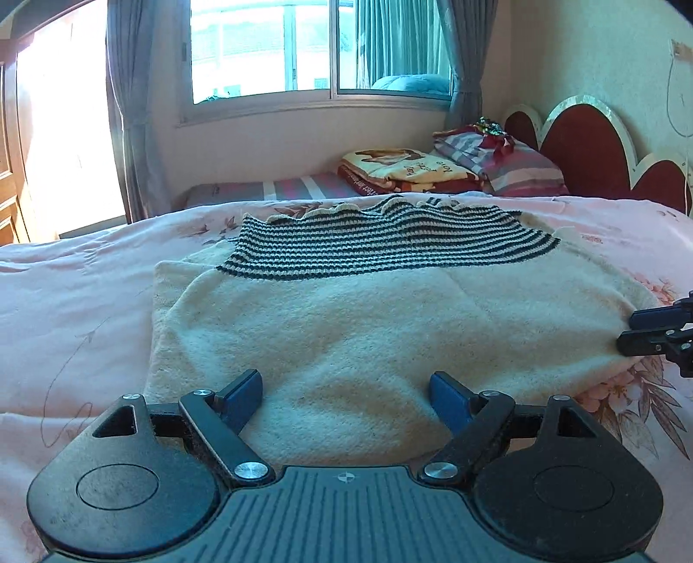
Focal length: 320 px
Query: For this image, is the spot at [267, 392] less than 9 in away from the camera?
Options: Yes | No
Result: Yes
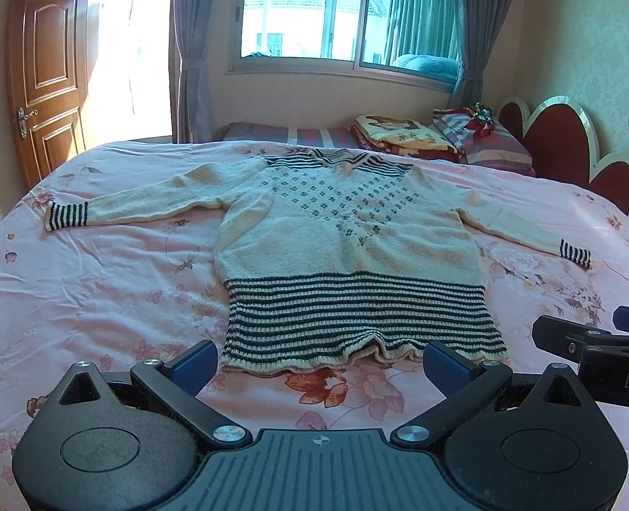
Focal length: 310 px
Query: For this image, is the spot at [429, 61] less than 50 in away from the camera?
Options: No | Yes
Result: No
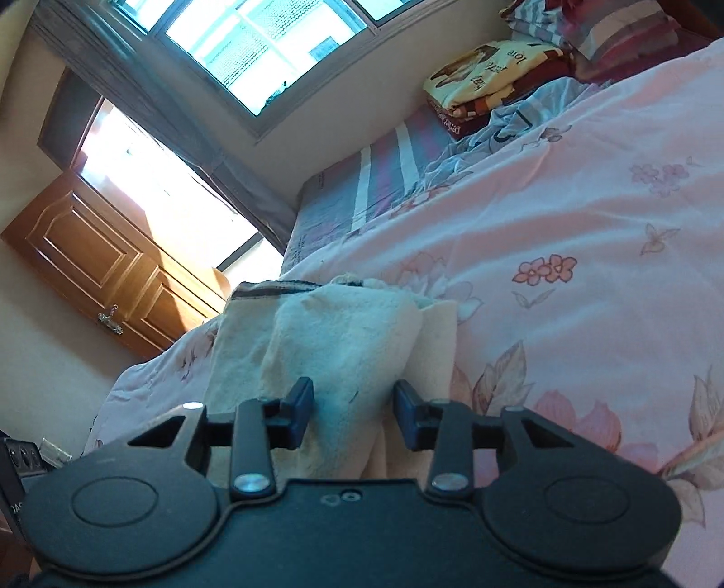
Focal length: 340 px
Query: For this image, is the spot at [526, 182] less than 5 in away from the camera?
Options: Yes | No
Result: No
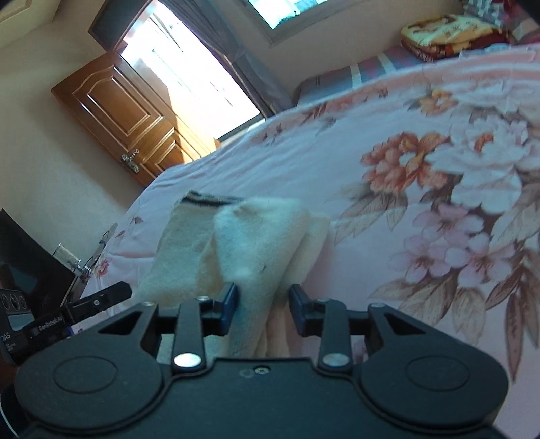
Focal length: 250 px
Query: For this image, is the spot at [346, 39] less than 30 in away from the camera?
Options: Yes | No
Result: No
